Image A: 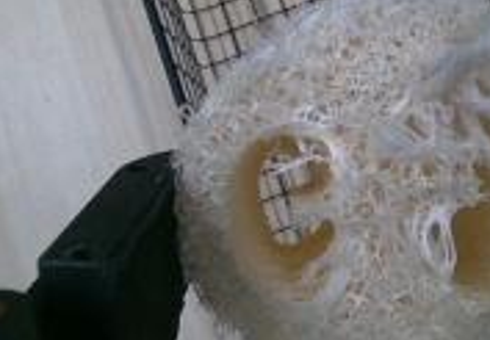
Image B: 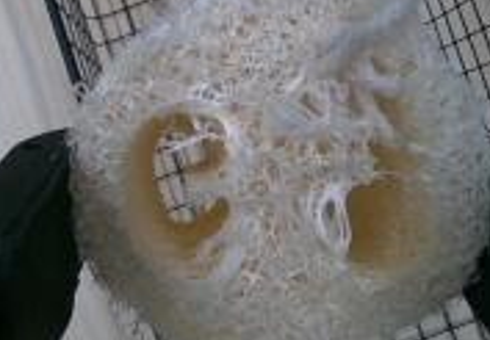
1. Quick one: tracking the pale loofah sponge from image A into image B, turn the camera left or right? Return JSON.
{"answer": "left"}
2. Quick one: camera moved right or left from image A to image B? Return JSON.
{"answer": "right"}
